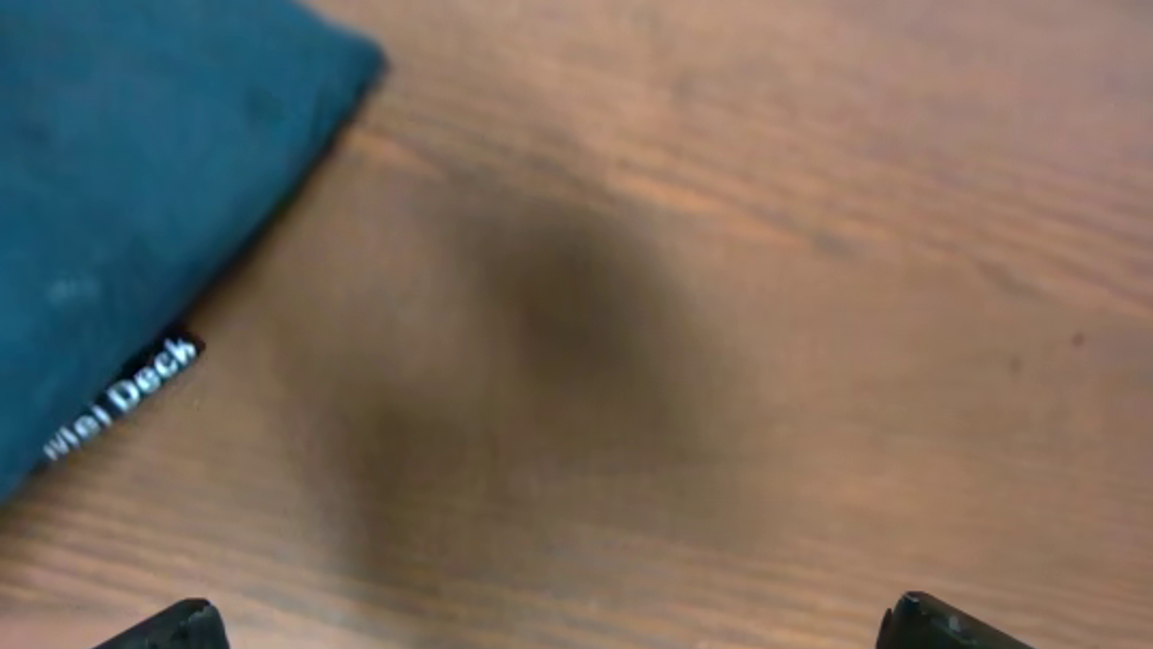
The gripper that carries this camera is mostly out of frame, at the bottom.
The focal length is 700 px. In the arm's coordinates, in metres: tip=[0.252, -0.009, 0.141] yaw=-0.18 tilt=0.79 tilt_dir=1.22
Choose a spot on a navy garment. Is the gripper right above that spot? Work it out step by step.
Navy garment: at (101, 129)
Where the gripper would land: (476, 625)
Offset right in the picture ≈ -0.117 m
Offset up in the picture ≈ 0.134 m
Picture right, in the arm's axes = (cos(yaw), sin(yaw)) = (cos(-0.18), sin(-0.18)) = (0.984, -0.179)
Picture up, in the arm's axes = (-sin(yaw), cos(yaw)) = (0.179, 0.984)
Move = offset right × picture right + offset up × picture up = -0.117 × (0.984, -0.179) + 0.134 × (0.179, 0.984) = (-0.091, 0.153) m
New position = tip + move = (0.252, -0.009) + (-0.091, 0.153) = (0.161, 0.144) m
Distance to move = √((-0.091)² + 0.153²) = 0.178 m
Lined up (within 0.02 m)? 0.178 ≥ 0.02, so no
